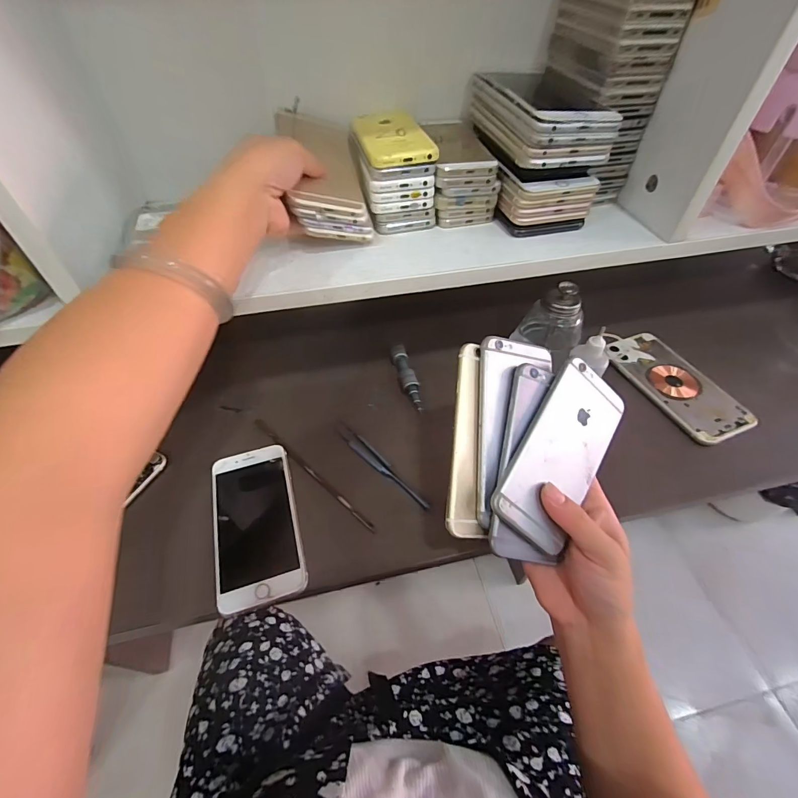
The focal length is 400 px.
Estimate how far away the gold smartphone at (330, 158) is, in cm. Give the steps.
Opposite edges: (277, 111), (366, 213)
Physical size parallel to the image plane ≈ 12.1 cm
Size in pixels = √((366 - 277)² + (213 - 111)²) = 135 px
Distance = focal length · physical size / size in pixels = 400 · 12.1 / 135 = 35.9 cm
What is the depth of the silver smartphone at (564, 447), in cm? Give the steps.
Opposite edges: (603, 380), (519, 535)
Physical size parallel to the image plane ≈ 12.7 cm
Size in pixels = √((603 - 519)² + (535 - 380)²) = 176 px
Distance = focal length · physical size / size in pixels = 400 · 12.7 / 176 = 28.9 cm
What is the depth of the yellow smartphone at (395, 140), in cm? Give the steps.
Opposite edges: (358, 144), (435, 144)
Physical size parallel to the image plane ≈ 7.2 cm
Size in pixels = 435 - 358 = 77 px
Distance = focal length · physical size / size in pixels = 400 · 7.2 / 77 = 37.4 cm
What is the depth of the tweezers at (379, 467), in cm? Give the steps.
Opposite edges: (339, 427), (428, 510)
Physical size parallel to the image plane ≈ 11.2 cm
Size in pixels = √((428 - 339)² + (510 - 427)²) = 122 px
Distance = focal length · physical size / size in pixels = 400 · 11.2 / 122 = 36.7 cm
